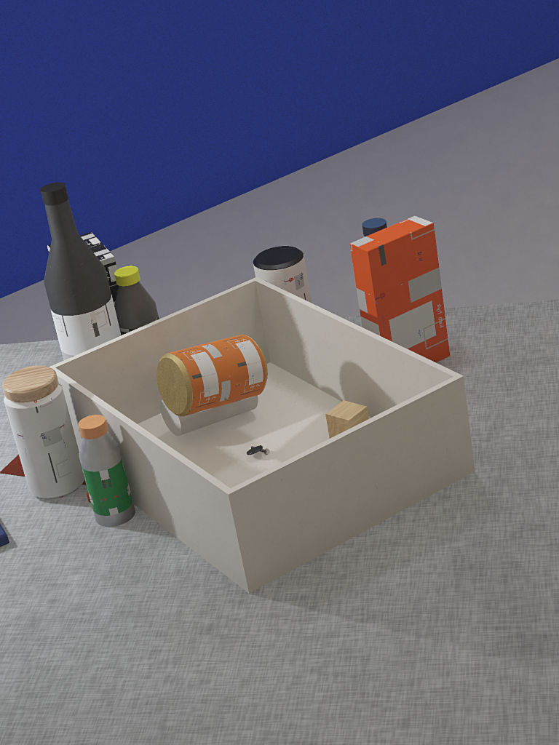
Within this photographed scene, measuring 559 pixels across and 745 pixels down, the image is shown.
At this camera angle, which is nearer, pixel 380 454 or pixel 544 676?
pixel 544 676

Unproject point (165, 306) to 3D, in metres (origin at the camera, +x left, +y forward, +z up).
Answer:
(0.313, 4.220, 0.181)

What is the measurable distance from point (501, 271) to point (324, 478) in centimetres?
259.9

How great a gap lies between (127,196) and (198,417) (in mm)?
2882

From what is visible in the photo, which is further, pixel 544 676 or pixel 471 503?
pixel 471 503

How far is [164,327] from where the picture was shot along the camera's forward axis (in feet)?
6.132

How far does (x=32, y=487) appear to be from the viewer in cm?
177.0

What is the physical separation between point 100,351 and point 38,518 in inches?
8.57

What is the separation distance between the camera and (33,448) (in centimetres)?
173.5

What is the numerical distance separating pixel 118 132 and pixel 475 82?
1442 millimetres

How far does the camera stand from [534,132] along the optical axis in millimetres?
4931

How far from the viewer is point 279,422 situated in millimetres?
1839

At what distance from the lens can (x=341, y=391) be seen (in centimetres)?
185.0

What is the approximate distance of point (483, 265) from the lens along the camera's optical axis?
4121 mm

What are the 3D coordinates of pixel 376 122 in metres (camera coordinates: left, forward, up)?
(-0.323, 5.118, 0.832)

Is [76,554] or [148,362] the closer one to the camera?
[76,554]

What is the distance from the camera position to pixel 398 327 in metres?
1.858
